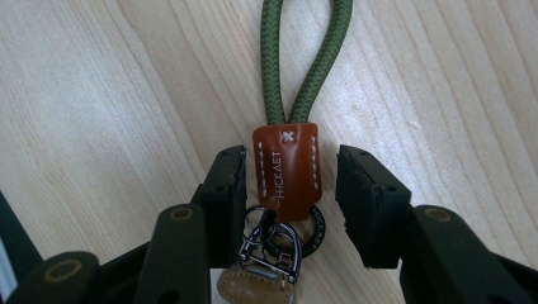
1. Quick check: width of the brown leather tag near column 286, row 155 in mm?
~25 mm.
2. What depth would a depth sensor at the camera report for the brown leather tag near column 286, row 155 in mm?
~104 mm.
